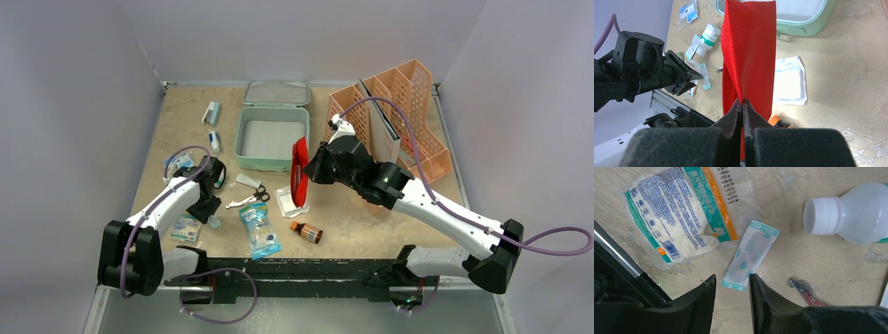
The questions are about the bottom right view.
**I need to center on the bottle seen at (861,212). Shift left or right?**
right

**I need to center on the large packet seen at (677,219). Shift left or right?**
left

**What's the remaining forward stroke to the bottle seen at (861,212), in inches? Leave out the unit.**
0.2

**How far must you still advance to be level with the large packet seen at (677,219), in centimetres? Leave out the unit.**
4.1

